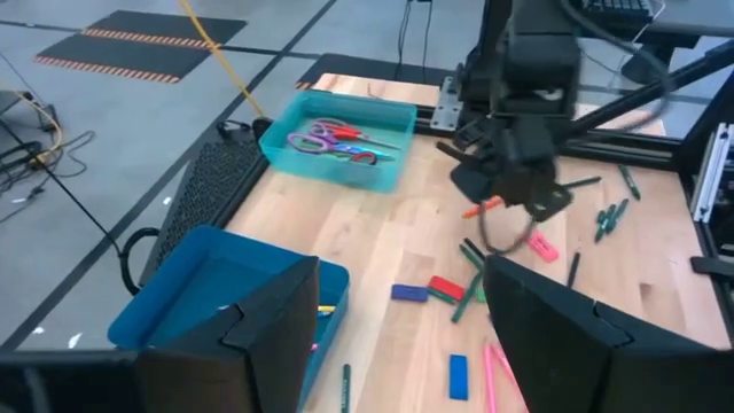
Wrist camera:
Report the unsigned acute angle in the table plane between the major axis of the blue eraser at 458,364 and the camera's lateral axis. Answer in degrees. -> 83
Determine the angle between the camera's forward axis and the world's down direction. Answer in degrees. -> 41
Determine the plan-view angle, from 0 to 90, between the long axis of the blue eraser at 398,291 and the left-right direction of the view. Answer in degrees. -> 5
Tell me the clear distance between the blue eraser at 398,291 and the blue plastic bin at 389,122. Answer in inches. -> 7
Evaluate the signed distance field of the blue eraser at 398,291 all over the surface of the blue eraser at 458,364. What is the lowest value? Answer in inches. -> 3
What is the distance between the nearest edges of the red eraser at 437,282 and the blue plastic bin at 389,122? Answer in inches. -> 7
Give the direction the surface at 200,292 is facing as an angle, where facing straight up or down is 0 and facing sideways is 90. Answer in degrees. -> 1
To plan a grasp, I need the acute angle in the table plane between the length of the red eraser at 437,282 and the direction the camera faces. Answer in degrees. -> 55
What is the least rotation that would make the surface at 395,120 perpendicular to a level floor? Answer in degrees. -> 18
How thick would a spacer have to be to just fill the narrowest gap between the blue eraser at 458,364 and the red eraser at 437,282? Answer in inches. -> 3
